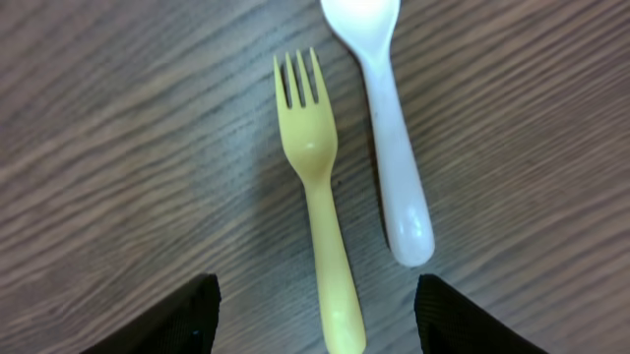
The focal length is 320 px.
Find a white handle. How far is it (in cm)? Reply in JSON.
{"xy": [408, 221], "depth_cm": 15.1}
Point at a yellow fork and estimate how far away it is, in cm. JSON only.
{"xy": [307, 122], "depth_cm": 14.8}
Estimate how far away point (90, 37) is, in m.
0.144
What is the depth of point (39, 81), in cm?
14.8
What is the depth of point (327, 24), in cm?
14.4
